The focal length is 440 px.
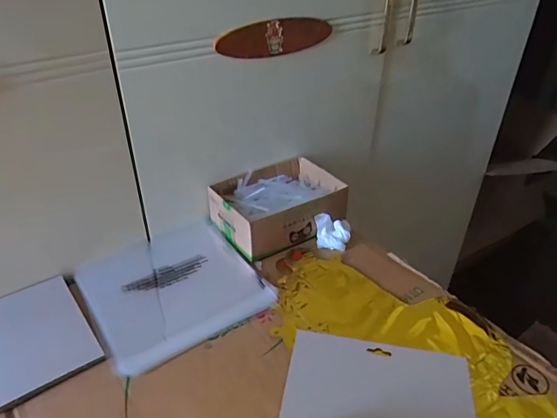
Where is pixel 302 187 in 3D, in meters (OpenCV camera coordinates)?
(0.040, -0.035, 0.743)

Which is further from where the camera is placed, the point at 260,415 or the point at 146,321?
the point at 146,321

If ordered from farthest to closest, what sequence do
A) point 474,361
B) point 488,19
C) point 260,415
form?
point 488,19 → point 474,361 → point 260,415

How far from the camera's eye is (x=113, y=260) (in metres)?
0.652

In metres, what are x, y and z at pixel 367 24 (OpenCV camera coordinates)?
(0.145, -0.300, 0.716)

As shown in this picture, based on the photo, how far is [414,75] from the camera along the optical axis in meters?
1.199

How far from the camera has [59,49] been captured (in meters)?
1.053

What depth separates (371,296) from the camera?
59.2 cm

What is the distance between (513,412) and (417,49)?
96.5 centimetres

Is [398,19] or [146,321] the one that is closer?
[146,321]

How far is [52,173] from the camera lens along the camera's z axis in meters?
0.673

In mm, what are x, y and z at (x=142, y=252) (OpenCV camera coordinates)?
(-208, 66, 679)

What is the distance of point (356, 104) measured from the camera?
0.831 meters

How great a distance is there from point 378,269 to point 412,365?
0.172m

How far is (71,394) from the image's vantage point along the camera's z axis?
0.467m

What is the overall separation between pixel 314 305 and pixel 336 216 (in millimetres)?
163

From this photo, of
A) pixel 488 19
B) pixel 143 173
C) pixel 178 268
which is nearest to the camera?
pixel 178 268

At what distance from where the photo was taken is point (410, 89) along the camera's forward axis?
121.9cm

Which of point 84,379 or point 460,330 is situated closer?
point 84,379

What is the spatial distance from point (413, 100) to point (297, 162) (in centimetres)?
61.6

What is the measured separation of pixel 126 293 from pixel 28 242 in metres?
0.184

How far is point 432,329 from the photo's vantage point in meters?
0.542

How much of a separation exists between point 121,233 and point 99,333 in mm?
207
